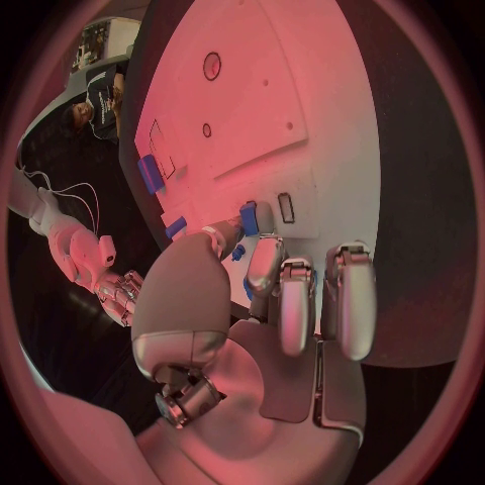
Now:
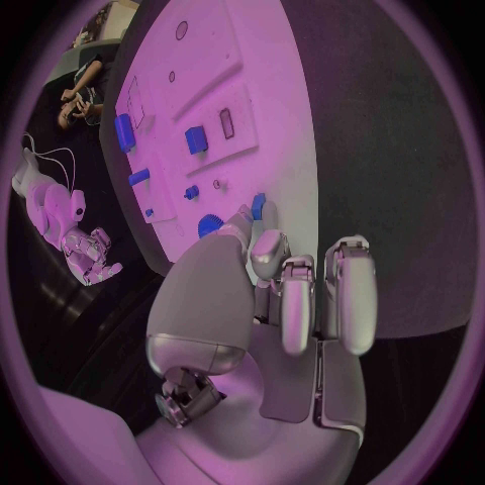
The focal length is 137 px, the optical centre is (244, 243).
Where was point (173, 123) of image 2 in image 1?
[213, 183]
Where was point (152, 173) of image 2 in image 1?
[189, 223]
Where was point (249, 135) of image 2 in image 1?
[311, 226]
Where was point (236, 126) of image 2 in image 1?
[298, 214]
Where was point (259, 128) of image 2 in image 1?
[322, 219]
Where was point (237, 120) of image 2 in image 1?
[300, 209]
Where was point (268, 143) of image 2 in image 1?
[329, 235]
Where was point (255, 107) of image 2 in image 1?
[320, 197]
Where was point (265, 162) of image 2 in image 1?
[323, 249]
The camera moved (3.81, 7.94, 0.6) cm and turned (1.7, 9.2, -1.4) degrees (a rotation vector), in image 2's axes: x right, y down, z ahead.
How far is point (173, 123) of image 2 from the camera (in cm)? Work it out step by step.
Same point in image 1: (213, 183)
Lens distortion: too large to triangulate
Depth ≈ 15.1 cm
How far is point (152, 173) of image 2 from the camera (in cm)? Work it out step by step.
Same point in image 1: (189, 223)
Lens distortion: too large to triangulate
Depth ≈ 20.6 cm
